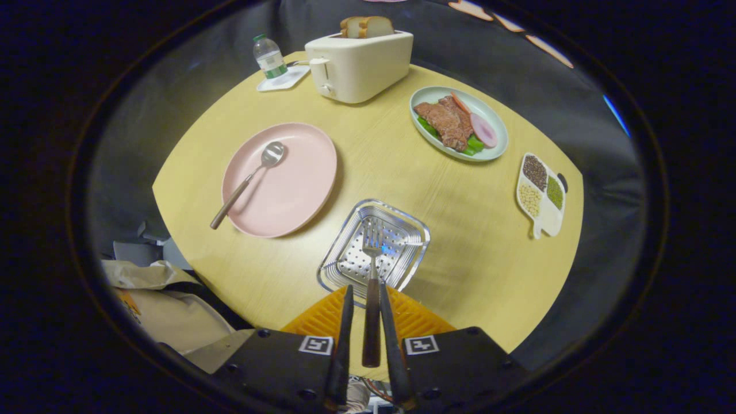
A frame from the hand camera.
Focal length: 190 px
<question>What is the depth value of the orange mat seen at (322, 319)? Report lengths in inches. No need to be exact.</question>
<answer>4 in from the camera.</answer>
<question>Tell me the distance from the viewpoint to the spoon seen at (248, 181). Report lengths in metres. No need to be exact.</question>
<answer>Close to 0.26 m.</answer>
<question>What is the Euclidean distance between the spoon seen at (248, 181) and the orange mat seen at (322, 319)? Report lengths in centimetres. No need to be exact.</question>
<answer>Approximately 27 cm.</answer>
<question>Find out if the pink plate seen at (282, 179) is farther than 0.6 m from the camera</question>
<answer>No.</answer>
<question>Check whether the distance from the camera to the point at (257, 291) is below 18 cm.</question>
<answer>No.</answer>
